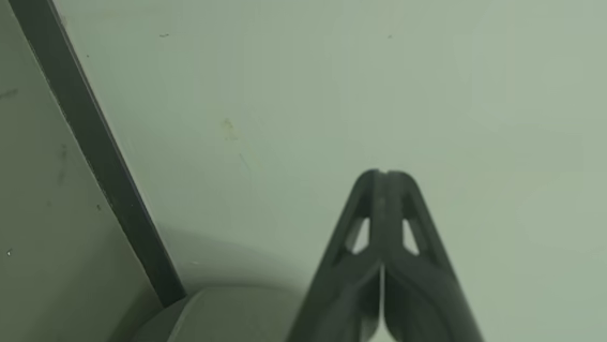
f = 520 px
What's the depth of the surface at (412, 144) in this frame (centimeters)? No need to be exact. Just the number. 59
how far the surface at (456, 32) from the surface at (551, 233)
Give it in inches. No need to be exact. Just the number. 11
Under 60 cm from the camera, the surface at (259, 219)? no
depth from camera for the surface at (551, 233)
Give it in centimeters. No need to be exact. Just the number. 58
